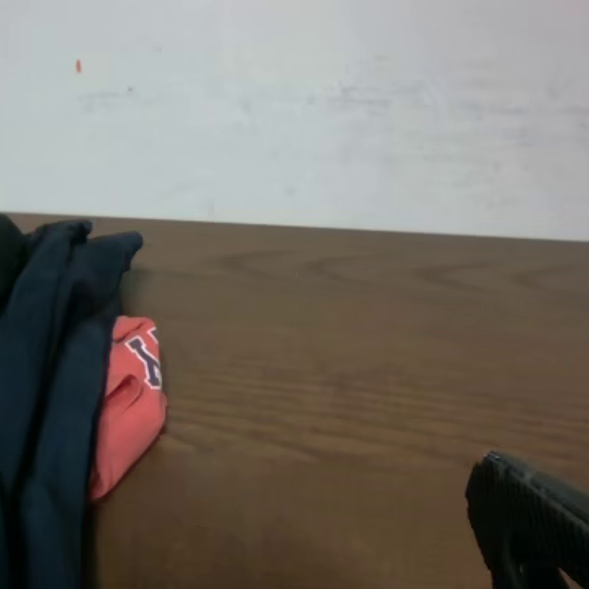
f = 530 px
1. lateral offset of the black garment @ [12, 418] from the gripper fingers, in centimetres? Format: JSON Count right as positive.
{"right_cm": -9.5}
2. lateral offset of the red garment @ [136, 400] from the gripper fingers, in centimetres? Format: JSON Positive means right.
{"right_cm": -4.9}
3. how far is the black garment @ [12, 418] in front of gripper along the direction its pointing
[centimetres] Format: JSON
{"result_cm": 12.3}
